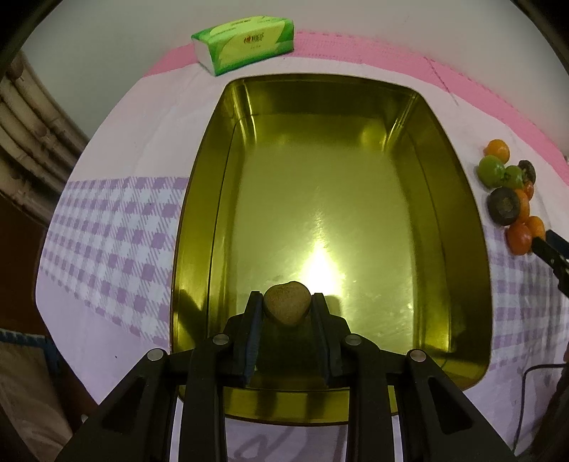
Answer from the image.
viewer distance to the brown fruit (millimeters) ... 111
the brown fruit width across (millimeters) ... 24
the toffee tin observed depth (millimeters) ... 116
